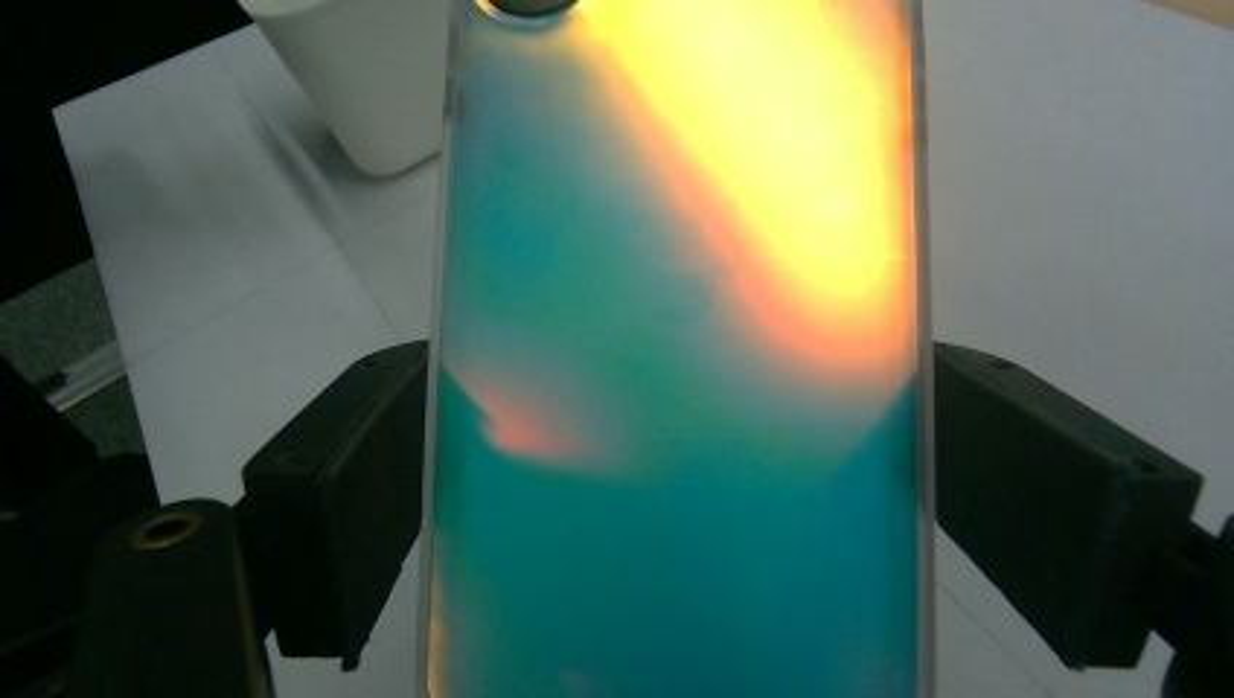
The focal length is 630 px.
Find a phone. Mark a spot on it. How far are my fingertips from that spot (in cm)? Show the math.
Where the fingertips would meet: at (665, 397), depth ≈ 11.2 cm
Phone: at (679, 524), depth ≈ 7.8 cm
Forward = object depth − fingertip depth = 7.8 − 11.2 = -3.4 cm
Right of the fingertips ≈ -0.1 cm
Down from the fingertips ≈ 1.3 cm
Distance = √(forward² + right² + down²) = √((-3.4)² + (-0.1)² + 1.3²) = 3.6 cm
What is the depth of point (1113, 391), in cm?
20.9
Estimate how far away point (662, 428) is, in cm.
7.9
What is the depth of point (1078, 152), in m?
0.27
